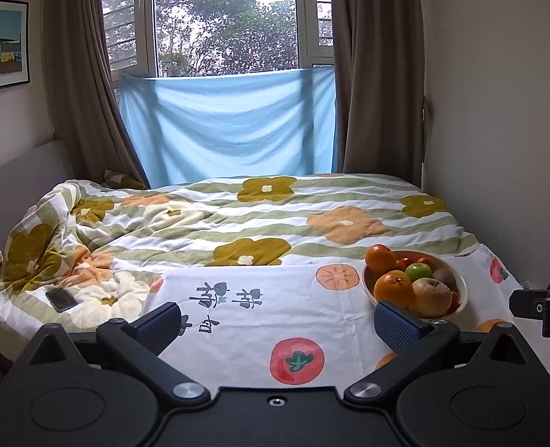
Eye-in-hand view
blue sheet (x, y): (230, 126)
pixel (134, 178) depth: 1.77 metres
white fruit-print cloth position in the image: (242, 332)
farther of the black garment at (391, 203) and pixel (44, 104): not found
